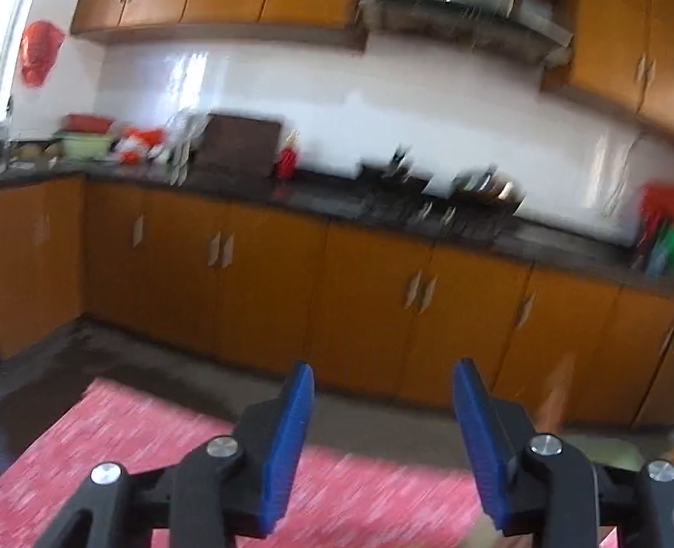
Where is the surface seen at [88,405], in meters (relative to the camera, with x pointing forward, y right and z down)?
(0.408, -0.310, 0.159)

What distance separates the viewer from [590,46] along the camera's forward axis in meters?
1.219

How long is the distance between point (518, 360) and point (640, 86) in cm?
130.0

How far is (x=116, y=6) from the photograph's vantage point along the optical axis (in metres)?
1.482

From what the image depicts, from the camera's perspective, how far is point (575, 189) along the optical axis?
1724 mm

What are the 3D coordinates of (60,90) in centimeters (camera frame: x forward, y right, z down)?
(168.3, -157.2, -99.3)

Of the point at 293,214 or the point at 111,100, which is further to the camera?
the point at 111,100

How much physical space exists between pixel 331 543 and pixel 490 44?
5.969ft

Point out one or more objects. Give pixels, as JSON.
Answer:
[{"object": "red floral tablecloth", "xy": [58, 473]}]

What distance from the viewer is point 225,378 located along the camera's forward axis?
1591 mm

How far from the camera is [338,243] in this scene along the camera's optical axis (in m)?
1.403

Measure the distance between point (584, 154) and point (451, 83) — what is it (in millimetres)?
757

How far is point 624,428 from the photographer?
144.2 centimetres

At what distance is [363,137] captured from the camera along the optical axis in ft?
5.988

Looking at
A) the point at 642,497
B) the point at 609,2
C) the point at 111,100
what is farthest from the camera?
the point at 111,100

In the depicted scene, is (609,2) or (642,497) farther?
(609,2)

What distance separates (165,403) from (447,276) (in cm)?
113.3

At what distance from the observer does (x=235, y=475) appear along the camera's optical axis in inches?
2.91
